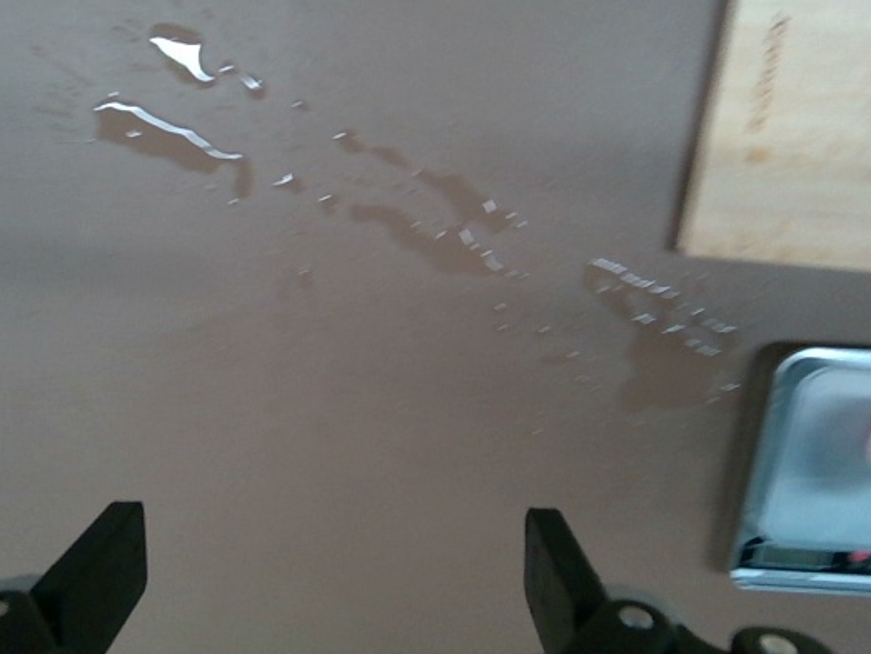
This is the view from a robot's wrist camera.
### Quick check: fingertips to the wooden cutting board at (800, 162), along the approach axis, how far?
10.5 inches

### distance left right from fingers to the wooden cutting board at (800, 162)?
right by 11.3 inches

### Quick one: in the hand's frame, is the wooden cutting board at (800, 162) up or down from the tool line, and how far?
up by 5.1 inches

